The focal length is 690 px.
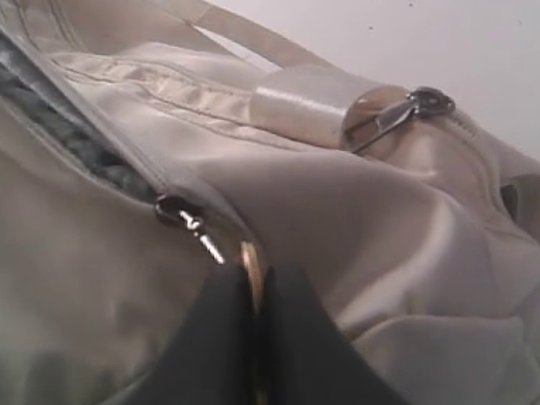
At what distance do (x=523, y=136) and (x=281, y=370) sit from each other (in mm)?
353

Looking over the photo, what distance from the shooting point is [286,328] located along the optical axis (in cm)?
9.6

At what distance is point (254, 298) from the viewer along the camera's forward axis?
0.107 metres

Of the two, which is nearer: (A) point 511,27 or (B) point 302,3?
(A) point 511,27

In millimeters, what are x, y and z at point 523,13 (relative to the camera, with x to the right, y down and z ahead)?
(171, -128, 468)

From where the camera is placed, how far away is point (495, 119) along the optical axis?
0.421 m

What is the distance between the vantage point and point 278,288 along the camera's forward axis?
4.22 inches

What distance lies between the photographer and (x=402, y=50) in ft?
1.602

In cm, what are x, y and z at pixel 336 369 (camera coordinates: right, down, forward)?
(0.8, 2.0, 8.5)

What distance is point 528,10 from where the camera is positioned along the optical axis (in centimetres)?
46.8

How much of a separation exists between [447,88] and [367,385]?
393mm

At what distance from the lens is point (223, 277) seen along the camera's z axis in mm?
113

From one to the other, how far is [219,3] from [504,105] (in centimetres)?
30.4

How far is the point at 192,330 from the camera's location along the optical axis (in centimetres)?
9.6

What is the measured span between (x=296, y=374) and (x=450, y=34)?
43.7 cm

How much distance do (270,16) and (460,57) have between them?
184 mm

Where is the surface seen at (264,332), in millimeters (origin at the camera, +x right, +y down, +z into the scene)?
(-1, 19, 106)

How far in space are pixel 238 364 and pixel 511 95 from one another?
14.90 inches

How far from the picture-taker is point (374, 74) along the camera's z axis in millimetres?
484
